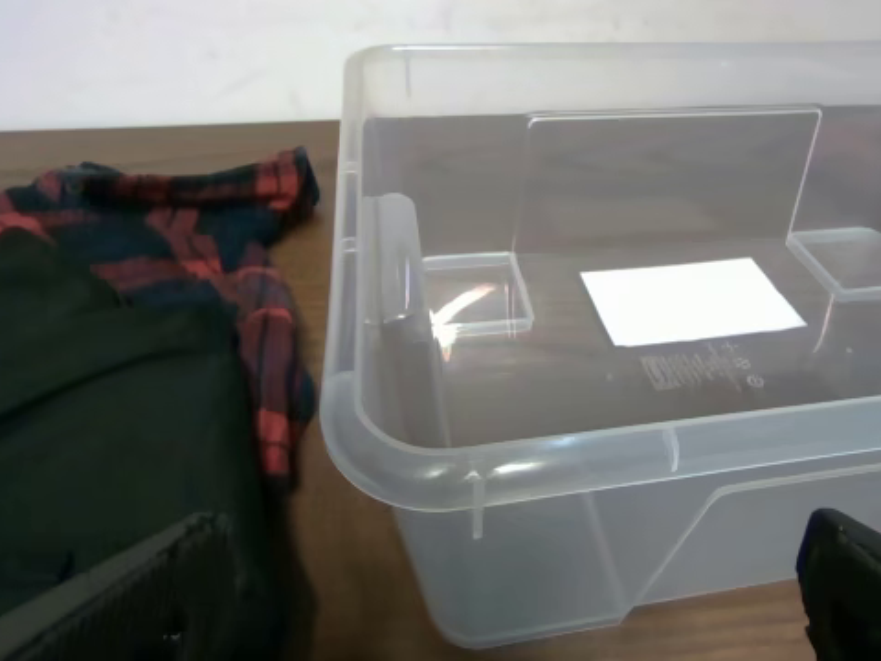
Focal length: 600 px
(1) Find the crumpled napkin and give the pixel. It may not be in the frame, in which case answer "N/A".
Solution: N/A
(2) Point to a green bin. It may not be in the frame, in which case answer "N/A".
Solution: N/A
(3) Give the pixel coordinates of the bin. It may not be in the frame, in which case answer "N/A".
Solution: (395, 481)
